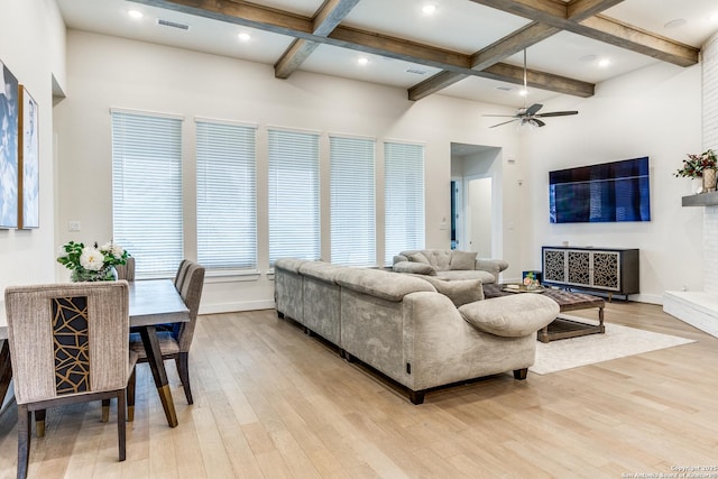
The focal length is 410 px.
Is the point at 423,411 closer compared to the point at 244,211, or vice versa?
the point at 423,411

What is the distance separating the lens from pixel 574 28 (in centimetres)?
454

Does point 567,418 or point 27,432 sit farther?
point 567,418

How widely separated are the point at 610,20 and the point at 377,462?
5.30 m

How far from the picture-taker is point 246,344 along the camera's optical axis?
420cm

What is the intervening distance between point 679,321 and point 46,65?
745 cm

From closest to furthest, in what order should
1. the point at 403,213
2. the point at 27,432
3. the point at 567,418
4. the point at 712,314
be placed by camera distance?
the point at 27,432 < the point at 567,418 < the point at 712,314 < the point at 403,213

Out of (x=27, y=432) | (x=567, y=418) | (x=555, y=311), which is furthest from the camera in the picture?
(x=555, y=311)

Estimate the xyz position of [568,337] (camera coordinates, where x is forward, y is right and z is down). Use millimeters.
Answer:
(4301, 2184, 1019)

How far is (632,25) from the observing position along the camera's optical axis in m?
4.90

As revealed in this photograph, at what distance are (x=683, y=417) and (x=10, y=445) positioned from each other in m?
3.86

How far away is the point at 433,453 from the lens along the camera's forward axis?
2.13 metres

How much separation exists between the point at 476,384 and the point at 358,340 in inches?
37.8

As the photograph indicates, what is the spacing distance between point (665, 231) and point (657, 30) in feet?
9.16

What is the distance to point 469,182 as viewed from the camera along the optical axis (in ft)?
31.2

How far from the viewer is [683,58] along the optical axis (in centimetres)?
549

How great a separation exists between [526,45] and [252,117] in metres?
3.75

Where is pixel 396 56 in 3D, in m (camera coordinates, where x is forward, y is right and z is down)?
(5.40, 0.49, -2.40)

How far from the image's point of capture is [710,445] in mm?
2162

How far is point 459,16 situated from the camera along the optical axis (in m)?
4.73

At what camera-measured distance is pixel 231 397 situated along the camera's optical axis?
2881 millimetres

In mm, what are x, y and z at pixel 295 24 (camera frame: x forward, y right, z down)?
(4660, -717, -2437)

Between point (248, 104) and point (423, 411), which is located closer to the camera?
point (423, 411)
